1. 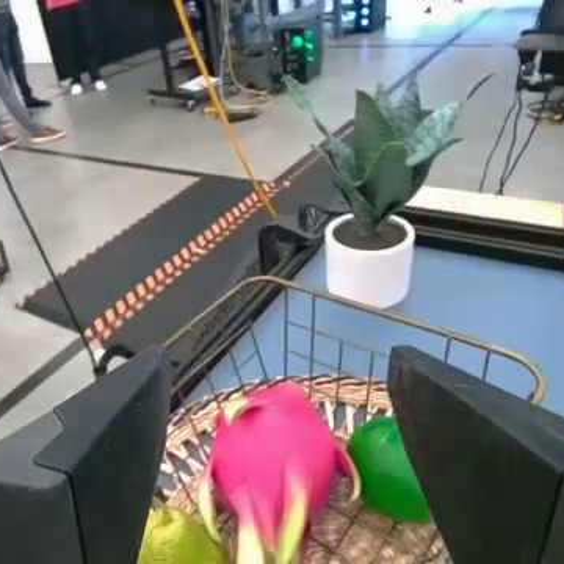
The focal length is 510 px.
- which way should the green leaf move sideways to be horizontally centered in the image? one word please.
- left
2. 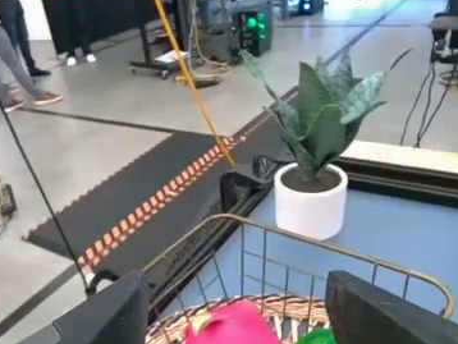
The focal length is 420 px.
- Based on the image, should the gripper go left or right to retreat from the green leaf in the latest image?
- left
